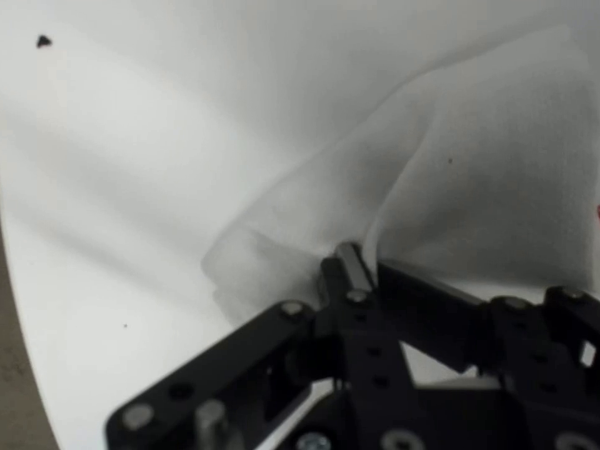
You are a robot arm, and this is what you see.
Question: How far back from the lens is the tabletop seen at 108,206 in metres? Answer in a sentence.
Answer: Looking through the camera, the tabletop seen at 108,206 is about 0.171 m away.

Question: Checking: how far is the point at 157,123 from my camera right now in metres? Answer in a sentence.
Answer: The point at 157,123 lies at roughly 0.163 m from the camera.

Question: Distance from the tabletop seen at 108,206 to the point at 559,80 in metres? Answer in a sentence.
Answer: The segment joining the point at 559,80 and the tabletop seen at 108,206 has a length of 0.160 m.

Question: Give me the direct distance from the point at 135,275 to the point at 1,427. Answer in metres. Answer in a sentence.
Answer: Between the point at 135,275 and the point at 1,427, the distance is 1.181 m.

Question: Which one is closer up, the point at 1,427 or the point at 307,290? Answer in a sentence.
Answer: Of the point at 1,427 and the point at 307,290, nearest the camera position is the point at 307,290.

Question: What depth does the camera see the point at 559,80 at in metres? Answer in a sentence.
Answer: The image puts the point at 559,80 at a depth of 0.148 m.

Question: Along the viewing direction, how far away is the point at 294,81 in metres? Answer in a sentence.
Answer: The camera is separated from the point at 294,81 by 0.159 m.

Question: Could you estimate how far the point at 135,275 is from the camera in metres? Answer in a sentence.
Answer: Judging by eye, the point at 135,275 is 0.179 m from the camera.

